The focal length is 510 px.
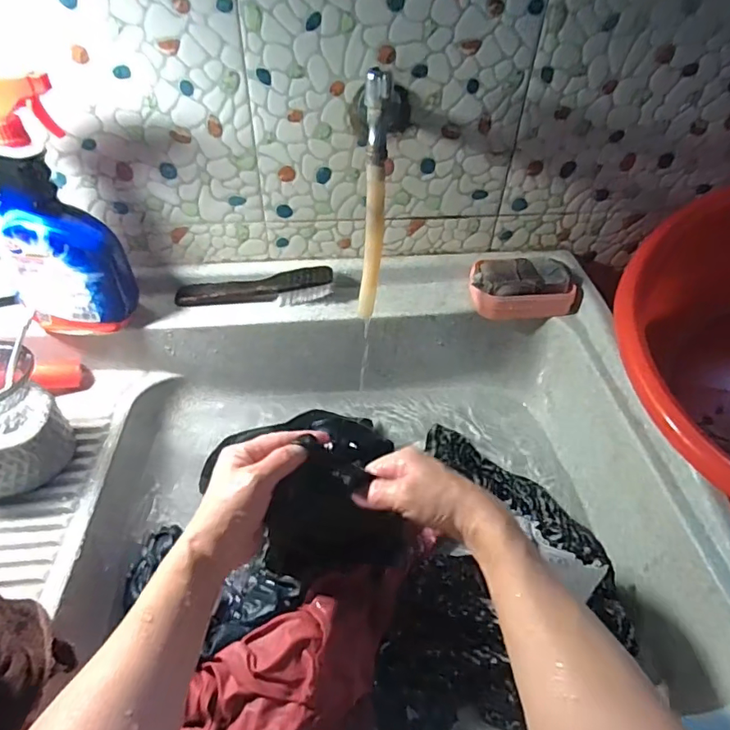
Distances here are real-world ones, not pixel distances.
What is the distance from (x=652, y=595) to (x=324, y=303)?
475 millimetres

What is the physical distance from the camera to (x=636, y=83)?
545mm

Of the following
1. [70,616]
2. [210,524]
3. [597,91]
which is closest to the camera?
[210,524]

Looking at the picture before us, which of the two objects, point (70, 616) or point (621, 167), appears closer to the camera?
point (70, 616)

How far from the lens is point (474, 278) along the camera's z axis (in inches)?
25.27

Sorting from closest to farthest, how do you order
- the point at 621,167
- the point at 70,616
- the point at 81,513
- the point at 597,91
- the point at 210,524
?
the point at 210,524, the point at 70,616, the point at 81,513, the point at 597,91, the point at 621,167

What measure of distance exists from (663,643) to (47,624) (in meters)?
0.548

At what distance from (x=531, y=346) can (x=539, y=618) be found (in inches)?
15.86

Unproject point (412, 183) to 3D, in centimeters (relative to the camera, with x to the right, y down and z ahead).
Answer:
(5.7, -21.8, 60.7)

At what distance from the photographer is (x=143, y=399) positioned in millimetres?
638

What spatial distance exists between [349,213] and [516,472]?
0.400 m

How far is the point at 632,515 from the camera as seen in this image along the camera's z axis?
0.520m

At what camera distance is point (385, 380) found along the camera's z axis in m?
0.715

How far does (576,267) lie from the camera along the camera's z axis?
25.84 inches

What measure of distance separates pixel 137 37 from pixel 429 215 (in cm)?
35.8

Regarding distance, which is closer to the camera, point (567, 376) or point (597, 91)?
point (597, 91)

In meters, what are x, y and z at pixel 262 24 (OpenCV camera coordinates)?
(-0.096, -0.321, 0.477)

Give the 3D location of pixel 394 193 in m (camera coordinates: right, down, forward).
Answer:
(0.036, -0.207, 0.612)

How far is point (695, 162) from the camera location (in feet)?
2.055

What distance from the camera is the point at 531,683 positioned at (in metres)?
0.335

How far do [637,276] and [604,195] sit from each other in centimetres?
12.6

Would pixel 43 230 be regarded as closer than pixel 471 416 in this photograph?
Yes

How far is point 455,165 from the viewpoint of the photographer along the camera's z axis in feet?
1.951
